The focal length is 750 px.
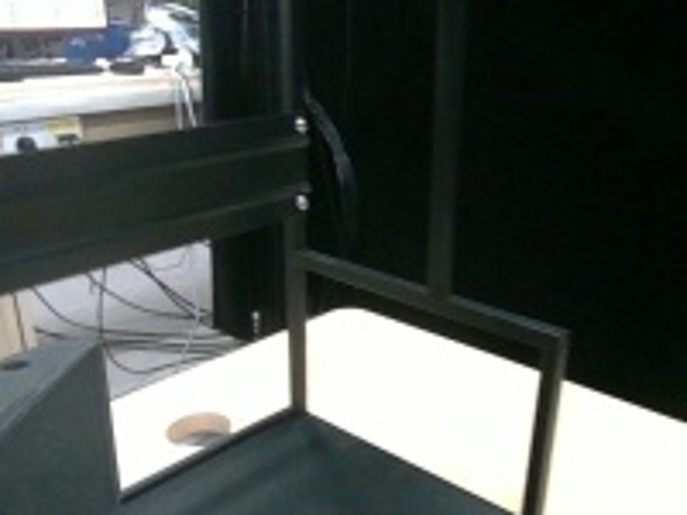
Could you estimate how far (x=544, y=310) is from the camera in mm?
1296

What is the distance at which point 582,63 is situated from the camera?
1.163m

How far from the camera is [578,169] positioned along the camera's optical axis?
1.201 m

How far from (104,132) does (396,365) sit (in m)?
1.326

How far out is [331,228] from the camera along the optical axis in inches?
63.88

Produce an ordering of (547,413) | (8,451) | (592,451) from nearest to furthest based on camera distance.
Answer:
(8,451)
(547,413)
(592,451)

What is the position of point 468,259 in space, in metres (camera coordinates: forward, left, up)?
(1.397, -0.238, -0.004)

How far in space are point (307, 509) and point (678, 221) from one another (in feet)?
2.807

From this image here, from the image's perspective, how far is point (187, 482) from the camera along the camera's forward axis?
19.02 inches

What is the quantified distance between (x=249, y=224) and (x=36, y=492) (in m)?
0.387

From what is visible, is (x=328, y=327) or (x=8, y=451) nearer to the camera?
(x=8, y=451)

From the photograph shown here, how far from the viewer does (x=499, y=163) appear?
4.290 ft

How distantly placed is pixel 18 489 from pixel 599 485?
1.573 ft

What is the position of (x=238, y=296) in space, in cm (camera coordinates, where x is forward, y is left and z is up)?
(167.3, 22.8, -8.9)

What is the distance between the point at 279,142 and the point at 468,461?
0.828ft

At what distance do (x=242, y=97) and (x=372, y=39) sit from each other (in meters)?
0.273

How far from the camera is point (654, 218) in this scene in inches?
44.18

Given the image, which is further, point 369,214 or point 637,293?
point 369,214

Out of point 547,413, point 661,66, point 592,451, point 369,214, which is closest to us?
point 547,413

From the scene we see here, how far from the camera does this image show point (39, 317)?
2.072 meters

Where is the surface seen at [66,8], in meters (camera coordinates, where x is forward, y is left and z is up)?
(1.953, 0.683, 0.617)

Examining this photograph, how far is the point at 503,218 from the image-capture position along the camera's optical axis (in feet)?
4.348

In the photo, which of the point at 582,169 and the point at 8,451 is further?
the point at 582,169
